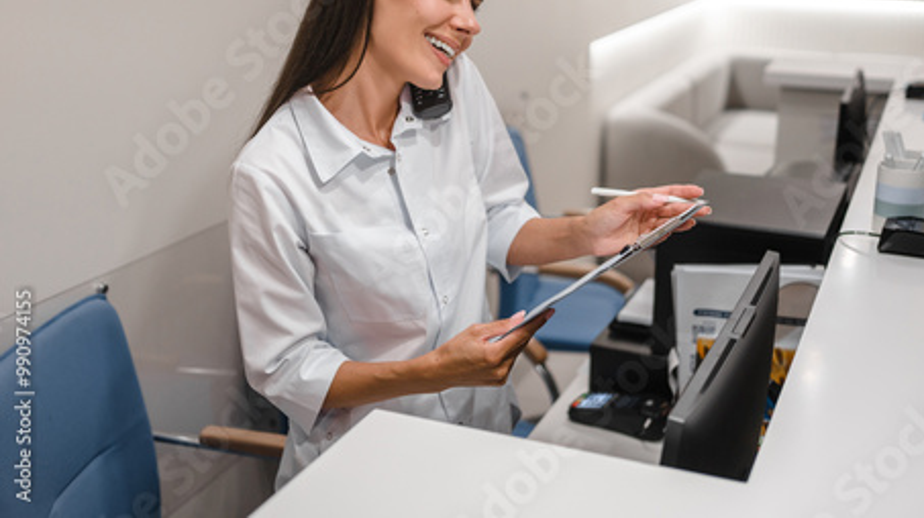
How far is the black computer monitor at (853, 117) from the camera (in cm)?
323.2
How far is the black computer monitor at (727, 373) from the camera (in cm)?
110.3
